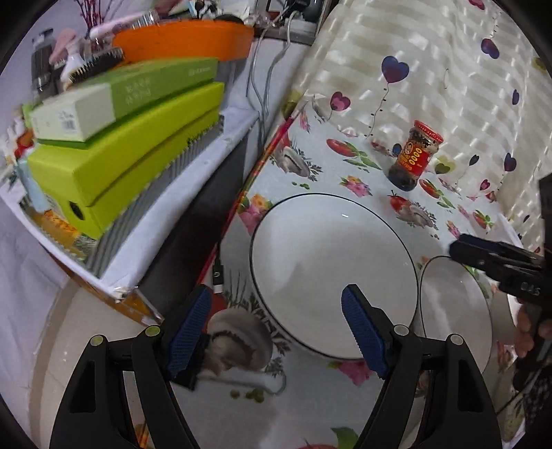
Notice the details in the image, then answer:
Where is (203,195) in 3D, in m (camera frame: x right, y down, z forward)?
(-0.109, -0.056, 0.310)

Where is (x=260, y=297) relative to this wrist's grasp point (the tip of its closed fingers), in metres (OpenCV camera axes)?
(-0.010, 0.013, 0.018)

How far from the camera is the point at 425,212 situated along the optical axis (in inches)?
12.88

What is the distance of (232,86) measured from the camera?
1.403 feet

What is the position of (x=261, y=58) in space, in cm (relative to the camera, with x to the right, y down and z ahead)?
(-3.1, -40.3, 37.0)

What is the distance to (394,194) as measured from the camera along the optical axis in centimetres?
33.7

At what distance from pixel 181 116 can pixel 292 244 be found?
0.641 feet

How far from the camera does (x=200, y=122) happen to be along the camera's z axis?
26.1 cm

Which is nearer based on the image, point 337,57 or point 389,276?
point 389,276

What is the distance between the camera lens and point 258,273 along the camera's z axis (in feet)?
0.533

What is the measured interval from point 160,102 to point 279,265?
0.214 meters

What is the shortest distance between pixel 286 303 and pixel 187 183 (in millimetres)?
197

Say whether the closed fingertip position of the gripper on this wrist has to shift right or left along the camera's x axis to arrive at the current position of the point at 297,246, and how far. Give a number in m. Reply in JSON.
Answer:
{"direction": "right", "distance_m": 0.023}

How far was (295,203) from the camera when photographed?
0.216 metres

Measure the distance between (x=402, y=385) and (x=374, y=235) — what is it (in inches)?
7.76

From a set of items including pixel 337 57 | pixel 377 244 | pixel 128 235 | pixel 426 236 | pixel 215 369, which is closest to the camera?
pixel 215 369

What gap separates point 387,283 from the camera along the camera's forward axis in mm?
193

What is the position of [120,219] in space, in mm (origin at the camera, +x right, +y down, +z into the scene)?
(-148, -12, 164)

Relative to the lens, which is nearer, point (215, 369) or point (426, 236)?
point (215, 369)

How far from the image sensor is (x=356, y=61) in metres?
0.318

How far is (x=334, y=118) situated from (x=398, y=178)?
217mm

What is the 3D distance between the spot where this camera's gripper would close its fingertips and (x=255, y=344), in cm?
6.0

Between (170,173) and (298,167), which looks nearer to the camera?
(170,173)

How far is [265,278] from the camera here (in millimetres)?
167

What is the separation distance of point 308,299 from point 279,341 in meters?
0.046

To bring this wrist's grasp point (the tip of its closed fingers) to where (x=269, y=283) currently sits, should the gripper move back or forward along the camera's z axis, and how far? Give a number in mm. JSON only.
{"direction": "forward", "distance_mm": 37}

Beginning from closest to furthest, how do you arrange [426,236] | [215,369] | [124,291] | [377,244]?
[215,369]
[124,291]
[377,244]
[426,236]
